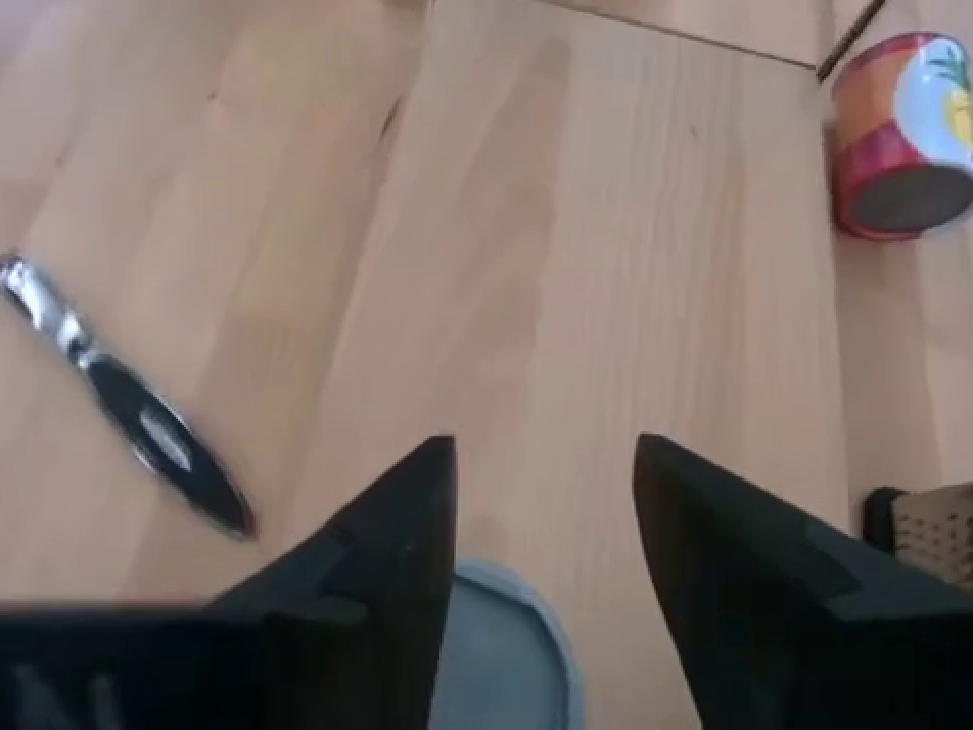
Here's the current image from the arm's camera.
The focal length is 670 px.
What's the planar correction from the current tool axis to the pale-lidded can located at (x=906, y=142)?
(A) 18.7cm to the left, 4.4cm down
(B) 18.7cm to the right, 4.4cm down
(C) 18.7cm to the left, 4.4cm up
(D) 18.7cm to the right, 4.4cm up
(D) 18.7cm to the right, 4.4cm up
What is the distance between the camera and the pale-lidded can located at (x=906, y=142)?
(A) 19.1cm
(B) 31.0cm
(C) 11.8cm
(B) 31.0cm
